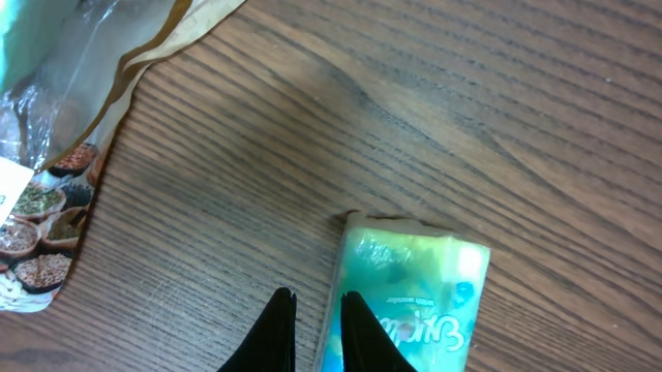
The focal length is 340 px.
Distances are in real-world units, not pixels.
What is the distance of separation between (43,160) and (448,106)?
14.4 cm

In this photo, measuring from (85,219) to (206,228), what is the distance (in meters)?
0.05

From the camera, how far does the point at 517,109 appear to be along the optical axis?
135 millimetres

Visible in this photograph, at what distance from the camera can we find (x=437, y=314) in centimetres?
11.4

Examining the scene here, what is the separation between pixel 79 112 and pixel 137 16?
36mm

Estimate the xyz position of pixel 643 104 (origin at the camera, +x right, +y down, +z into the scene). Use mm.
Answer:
(129, -33, 136)

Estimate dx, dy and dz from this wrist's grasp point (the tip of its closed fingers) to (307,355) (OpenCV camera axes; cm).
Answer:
(-0.9, 4.0, 5.0)

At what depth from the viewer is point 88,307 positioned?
141 millimetres

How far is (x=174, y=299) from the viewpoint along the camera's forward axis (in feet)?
0.46

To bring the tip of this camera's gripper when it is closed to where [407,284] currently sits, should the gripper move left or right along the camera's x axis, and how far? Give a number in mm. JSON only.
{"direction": "right", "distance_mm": 27}

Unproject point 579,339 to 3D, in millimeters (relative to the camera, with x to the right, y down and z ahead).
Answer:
(111, 69, 147)

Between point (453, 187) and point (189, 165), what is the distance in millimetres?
108

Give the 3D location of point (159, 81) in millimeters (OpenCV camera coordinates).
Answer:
(-66, -41, 131)

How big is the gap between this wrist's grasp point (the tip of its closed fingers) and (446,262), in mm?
46

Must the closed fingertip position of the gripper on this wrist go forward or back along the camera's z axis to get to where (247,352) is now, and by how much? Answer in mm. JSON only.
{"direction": "back", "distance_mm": 33}

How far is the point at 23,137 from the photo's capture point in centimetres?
10.1

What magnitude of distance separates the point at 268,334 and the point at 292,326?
0.051 ft

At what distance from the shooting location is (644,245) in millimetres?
142

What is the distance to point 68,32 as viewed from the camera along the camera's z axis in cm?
9.2

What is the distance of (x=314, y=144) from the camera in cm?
13.5

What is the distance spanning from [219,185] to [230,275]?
0.04 m

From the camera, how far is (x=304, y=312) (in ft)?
0.47
